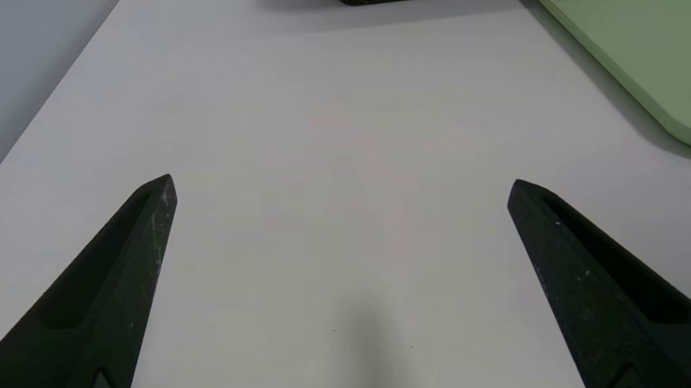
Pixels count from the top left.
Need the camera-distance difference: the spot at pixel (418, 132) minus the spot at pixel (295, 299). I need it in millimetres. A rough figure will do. 86 millimetres
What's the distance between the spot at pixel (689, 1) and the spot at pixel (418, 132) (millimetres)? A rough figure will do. 277 millimetres
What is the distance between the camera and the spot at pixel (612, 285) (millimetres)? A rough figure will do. 86 millimetres
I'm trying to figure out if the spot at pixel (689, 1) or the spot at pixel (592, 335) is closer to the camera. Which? The spot at pixel (592, 335)
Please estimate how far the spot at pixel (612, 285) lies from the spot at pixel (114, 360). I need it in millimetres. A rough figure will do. 92 millimetres
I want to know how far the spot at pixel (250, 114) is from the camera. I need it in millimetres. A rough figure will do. 320 millimetres
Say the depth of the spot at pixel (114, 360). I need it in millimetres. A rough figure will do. 77 millimetres
